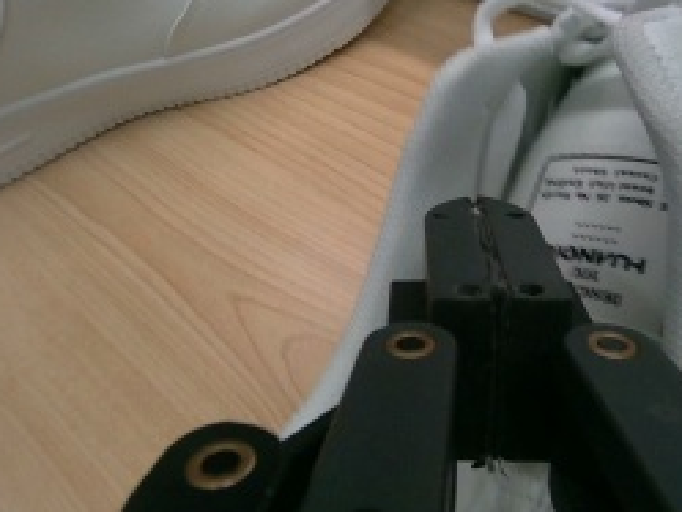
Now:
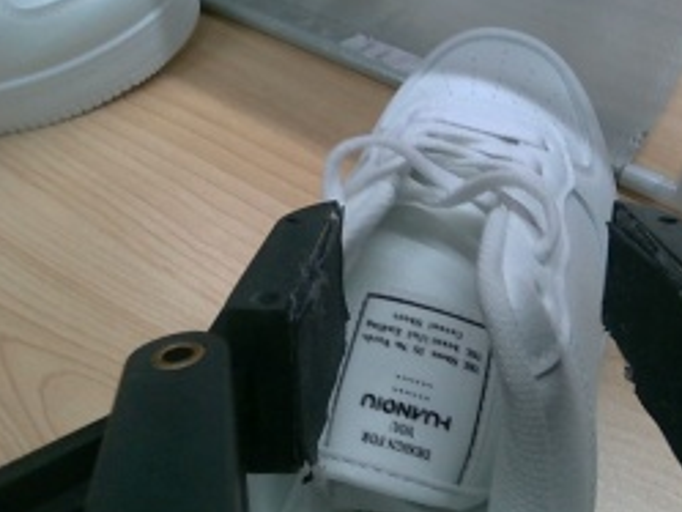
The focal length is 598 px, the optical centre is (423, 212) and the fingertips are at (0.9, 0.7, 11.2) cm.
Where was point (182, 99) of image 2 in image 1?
[386, 62]
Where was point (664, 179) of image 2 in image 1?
out of view
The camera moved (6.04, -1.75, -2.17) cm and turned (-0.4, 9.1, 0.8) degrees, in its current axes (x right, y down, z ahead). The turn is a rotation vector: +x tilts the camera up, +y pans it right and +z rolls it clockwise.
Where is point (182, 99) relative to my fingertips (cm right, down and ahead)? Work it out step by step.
In image 1: (386, 62)
Lens distortion: small
Without the rotation = (386, 62) rotated by (0.4, -9.1, -0.8) degrees = (287, 55)
Disparity in x = 287 - 182 = 105 px
Pixels from centre = 287 - 423 = -136 px
Depth = (focal length * move right - pixels from centre * move ahead) / disparity = (598 * 6.04 - (-136) * (-2.17)) / 105 = (3611.92 - 295.12) / 105 = 3316.8 / 105 = 31.6 cm
Right of the camera = (x - centre x) * depth / focal length = (182 - 423) * 31.6 / 598 = -12.7 cm
Down from the camera = (y - centre y) * depth / focal length = (99 - 212) * 31.6 / 598 = -6.0 cm
Offset = (right, down, depth) - fingertips = (-12.7, -6.0, 31.6) - (0.9, 0.7, 11.2) = (-13.6, -6.7, 20.4) cm
Between the fingers? no
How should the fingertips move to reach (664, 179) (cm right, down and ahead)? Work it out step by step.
In image 1: out of view, so can't triangulate
Depth ≈ 26.9 cm
Right of the camera = (x - centre x) * depth / focal length = (664 - 423) * 26.9 / 598 = 10.8 cm
Down from the camera = (y - centre y) * depth / focal length = (179 - 212) * 26.9 / 598 = -1.5 cm
Offset = (right, down, depth) - fingertips = (10.8, -1.5, 26.9) - (0.9, 0.7, 11.2) = (9.9, -2.2, 15.7) cm
Between the fingers? no
